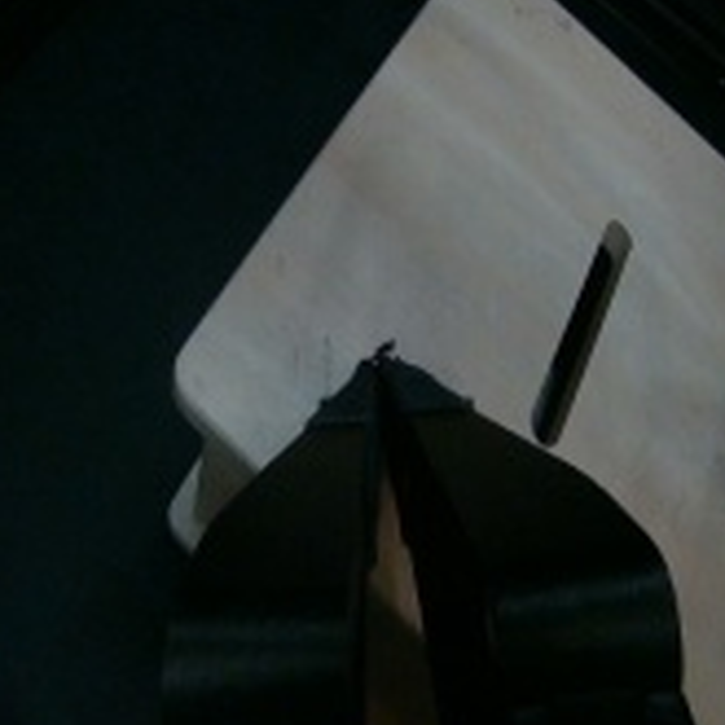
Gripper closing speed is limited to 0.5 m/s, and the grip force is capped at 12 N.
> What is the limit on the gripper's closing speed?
0.5 m/s
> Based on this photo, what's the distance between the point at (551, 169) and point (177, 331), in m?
Approximately 0.166 m.
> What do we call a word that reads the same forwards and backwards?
It is called a palindrome.
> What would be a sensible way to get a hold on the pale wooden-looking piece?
Hook a finger of the gripper into its long opening, or grasp it by an edge, and lift slowly.
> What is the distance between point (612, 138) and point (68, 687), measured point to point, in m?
Approximately 0.231 m.
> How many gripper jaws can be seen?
Two
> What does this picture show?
A dark gripper reaches over a pale, wooden-looking piece with rounded corners, set against a very dark background.
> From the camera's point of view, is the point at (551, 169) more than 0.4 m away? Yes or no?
No.
